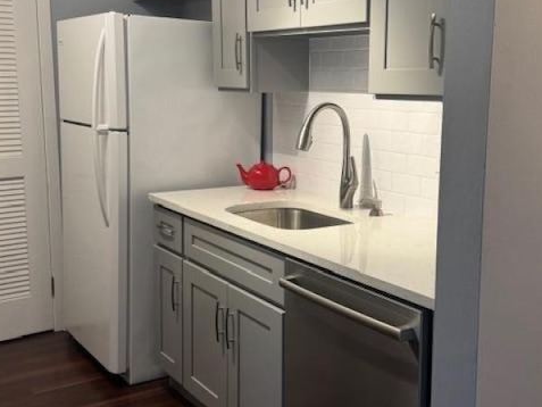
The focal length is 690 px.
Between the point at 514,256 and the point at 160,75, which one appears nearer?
the point at 514,256

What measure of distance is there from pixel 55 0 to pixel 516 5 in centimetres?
303

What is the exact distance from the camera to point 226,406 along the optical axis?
266 centimetres

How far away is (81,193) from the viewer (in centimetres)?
340

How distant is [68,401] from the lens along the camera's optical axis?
3069 millimetres

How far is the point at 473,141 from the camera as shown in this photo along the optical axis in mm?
1285

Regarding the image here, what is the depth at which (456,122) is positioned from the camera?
1.32 metres

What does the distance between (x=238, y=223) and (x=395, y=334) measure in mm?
946

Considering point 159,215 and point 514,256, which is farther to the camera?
point 159,215

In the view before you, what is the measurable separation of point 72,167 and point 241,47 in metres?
1.15

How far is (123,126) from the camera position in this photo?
3040 millimetres

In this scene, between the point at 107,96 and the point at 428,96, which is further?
the point at 107,96

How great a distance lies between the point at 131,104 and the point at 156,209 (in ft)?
1.59

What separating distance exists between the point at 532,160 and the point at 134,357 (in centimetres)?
235

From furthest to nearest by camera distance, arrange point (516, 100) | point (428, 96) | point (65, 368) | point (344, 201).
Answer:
point (65, 368) → point (344, 201) → point (428, 96) → point (516, 100)

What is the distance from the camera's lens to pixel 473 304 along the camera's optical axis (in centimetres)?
133

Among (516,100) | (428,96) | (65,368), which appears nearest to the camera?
(516,100)

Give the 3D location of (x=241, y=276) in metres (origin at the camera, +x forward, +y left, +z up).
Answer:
(2.49, 0.11, -0.26)

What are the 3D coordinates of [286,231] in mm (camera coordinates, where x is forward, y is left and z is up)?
(2367, -55, -95)

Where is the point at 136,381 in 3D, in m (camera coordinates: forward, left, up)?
(3.24, 0.63, -0.83)

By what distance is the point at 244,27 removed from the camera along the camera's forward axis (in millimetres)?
2898

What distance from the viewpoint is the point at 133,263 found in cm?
317

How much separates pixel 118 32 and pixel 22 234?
4.58 feet
